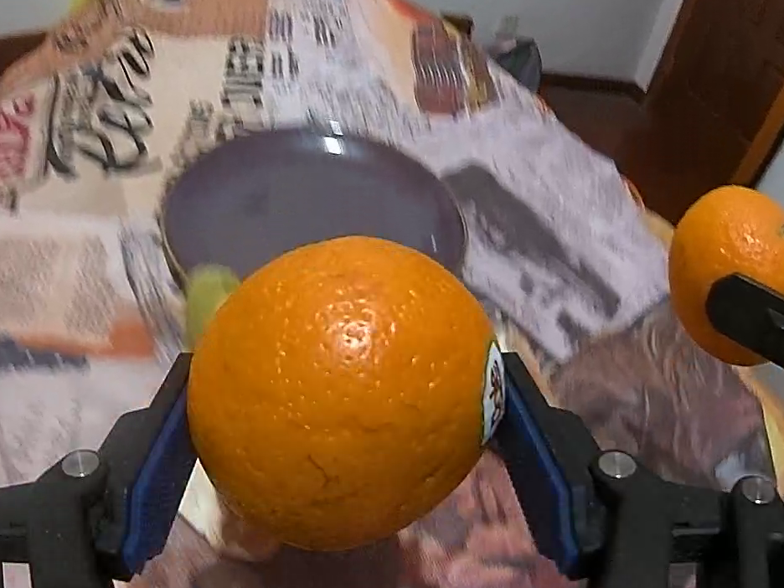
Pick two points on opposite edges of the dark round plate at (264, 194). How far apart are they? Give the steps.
True size ≈ 19.7 cm
Opposite edges: (162, 204), (453, 199)
Apparent size = √((453 - 162)² + (204 - 199)²) = 291 px
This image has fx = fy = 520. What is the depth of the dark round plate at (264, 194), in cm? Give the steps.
Depth = focal length × true size / apparent size = 520 × 19.7 / 291 = 35.2 cm
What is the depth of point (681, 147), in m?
1.96
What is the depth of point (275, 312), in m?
0.09
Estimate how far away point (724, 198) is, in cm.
13.9
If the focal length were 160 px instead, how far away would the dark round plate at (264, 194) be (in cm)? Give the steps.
Depth = focal length × true size / apparent size = 160 × 19.7 / 291 = 10.8 cm
